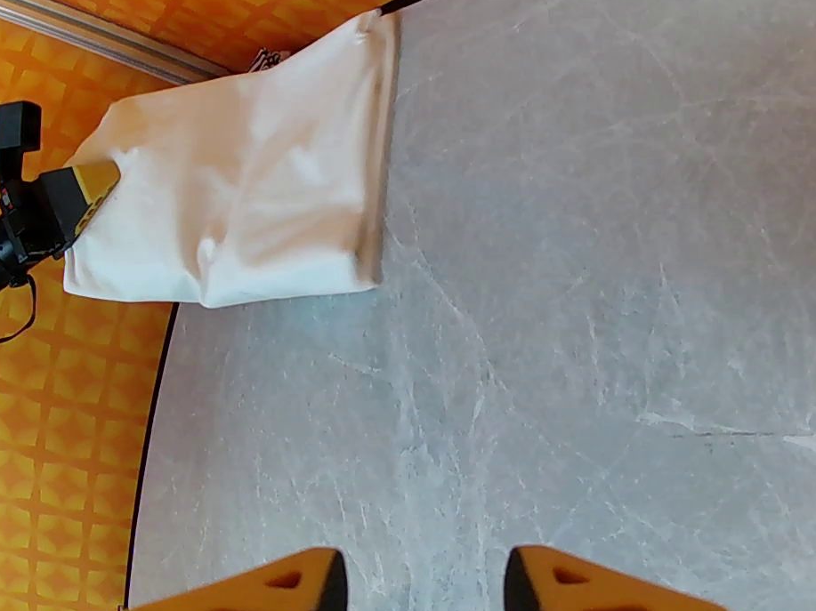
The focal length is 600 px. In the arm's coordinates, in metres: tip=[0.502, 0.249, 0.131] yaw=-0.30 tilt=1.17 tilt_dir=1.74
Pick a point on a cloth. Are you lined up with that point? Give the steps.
Cloth: pixel (253, 185)
Where the gripper would land if it went straight down: (689, 520)
Offset right in the picture ≈ -0.282 m
Offset up in the picture ≈ 0.257 m
Picture right, in the arm's axes = (cos(yaw), sin(yaw)) = (cos(-0.30), sin(-0.30)) = (0.955, -0.296)
Picture up, in the arm's axes = (-sin(yaw), cos(yaw)) = (0.296, 0.955)
Move = offset right * picture right + offset up * picture up = -0.282 * (0.955, -0.296) + 0.257 * (0.296, 0.955) = (-0.193, 0.329) m
Target = tip + move = (0.502, 0.249) + (-0.193, 0.329) = (0.309, 0.578) m
Length of the move = sqrt((-0.193)^2 + 0.329^2) = 0.381 m
Lined up (within 0.02 m)? 0.381 >= 0.02, so no
